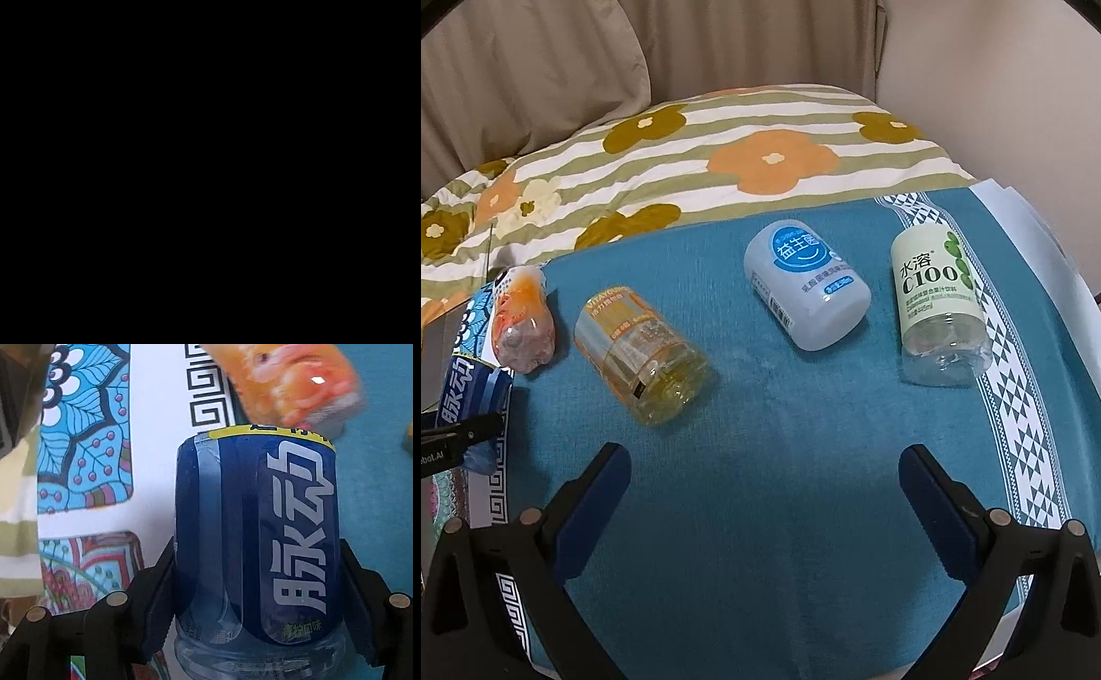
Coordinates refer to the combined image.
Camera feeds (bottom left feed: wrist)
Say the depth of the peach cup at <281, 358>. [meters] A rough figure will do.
About 0.11 m.
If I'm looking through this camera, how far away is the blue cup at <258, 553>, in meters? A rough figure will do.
About 0.08 m.
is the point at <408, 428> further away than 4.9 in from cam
Yes.
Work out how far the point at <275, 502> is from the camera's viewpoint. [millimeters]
The depth is 81 mm.
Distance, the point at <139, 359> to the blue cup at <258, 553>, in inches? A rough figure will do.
It comes to 6 in.
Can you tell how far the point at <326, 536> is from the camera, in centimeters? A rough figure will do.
Roughly 8 cm from the viewpoint.
